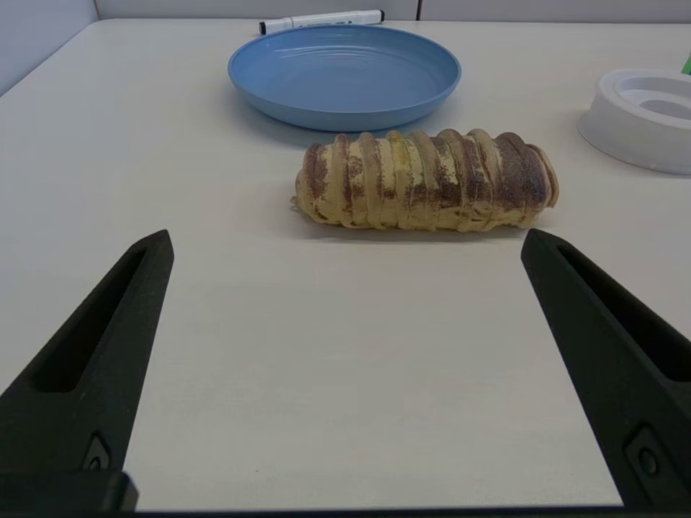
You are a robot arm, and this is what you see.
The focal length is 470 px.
Which of these two is further from the camera: the point at (613, 159), the point at (504, 354)? the point at (613, 159)
With the point at (70, 381) as zero, what's the depth of the point at (287, 357)? around 13.1 cm
Is distance camera to the point at (495, 367) smaller than 10 cm? no
Based on this photo, what's the distance between the point at (287, 357) and the point at (495, 367)? around 9.2 cm
Please report the distance between the lens and the point at (386, 334). around 21.8 cm
Give me the range from the camera to the point at (460, 369). around 20.5 cm
